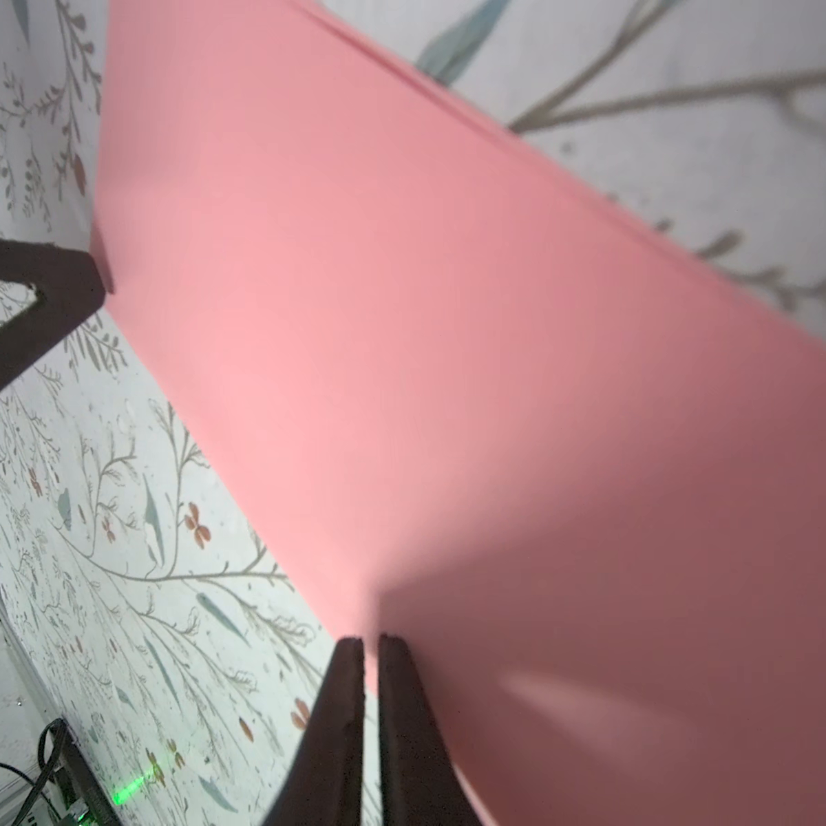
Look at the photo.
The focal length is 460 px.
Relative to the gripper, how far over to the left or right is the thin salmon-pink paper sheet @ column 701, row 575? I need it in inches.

Right: 1.6 in.

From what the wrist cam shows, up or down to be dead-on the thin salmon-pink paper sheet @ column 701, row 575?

Up.

